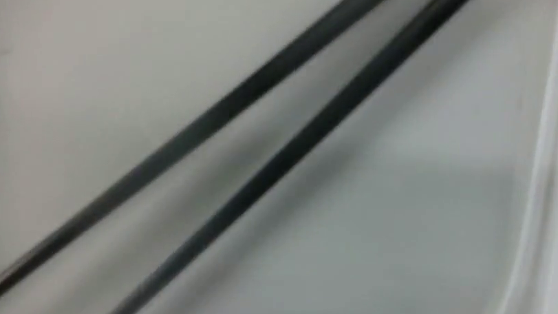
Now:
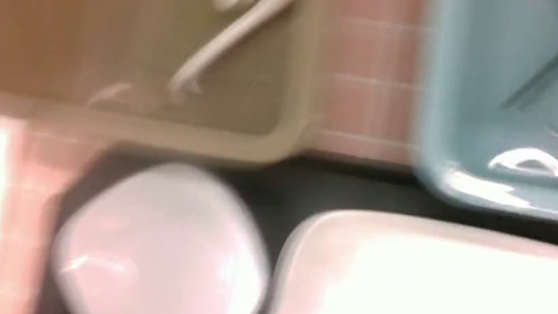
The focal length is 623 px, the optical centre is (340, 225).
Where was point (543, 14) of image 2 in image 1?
out of view
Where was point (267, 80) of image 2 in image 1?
out of view
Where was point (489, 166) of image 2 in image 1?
out of view
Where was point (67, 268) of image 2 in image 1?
out of view
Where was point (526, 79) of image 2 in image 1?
out of view
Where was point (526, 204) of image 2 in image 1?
out of view
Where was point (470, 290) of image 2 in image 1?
out of view
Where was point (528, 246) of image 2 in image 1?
out of view
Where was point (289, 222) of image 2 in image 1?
out of view
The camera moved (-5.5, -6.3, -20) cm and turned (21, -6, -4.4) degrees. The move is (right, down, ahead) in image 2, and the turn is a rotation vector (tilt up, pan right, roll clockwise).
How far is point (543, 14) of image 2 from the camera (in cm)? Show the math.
Match in image 1: out of view, so can't triangulate
Depth by eye ≈ 39.0 cm
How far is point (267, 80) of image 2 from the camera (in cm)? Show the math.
Match in image 1: out of view, so can't triangulate
Depth by eye ≈ 42.5 cm
